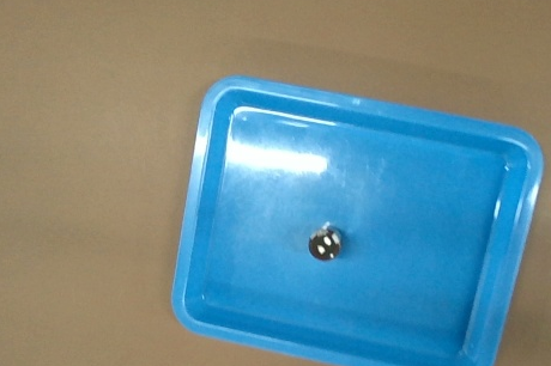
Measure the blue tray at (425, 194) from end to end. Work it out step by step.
Physical size ≈ 33.5 cm
Edges: (186, 199), (518, 265)
Size in pixels = √((518 − 186)² + (265 − 199)²) = 338 px
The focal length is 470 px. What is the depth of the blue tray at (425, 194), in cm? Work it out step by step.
Distance = focal length × physical size ÷ size in pixels = 470 × 33.5 ÷ 338 = 46.6 cm
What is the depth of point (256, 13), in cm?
46.4
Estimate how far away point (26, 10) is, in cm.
48.0
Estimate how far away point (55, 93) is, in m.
0.489
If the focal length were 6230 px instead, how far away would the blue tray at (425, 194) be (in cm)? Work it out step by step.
Distance = focal length × physical size ÷ size in pixels = 6230 × 33.5 ÷ 338 = 617.5 cm
